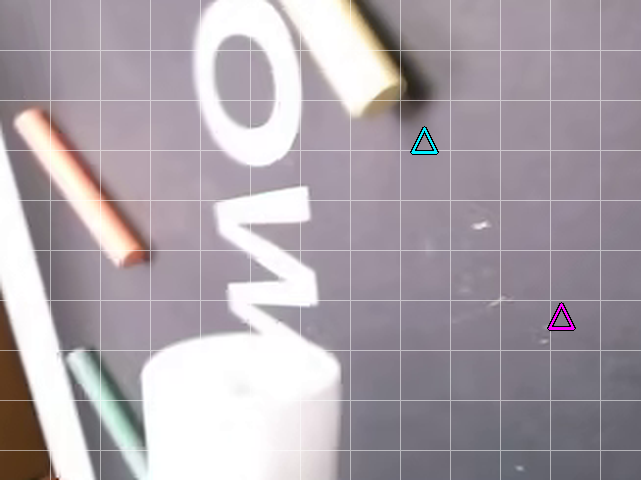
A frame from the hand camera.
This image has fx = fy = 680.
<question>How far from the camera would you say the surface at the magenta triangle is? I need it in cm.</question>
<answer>11.4 cm</answer>
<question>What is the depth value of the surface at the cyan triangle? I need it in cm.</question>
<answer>12.6 cm</answer>
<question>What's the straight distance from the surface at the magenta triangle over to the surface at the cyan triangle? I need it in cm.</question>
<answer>3.9 cm</answer>
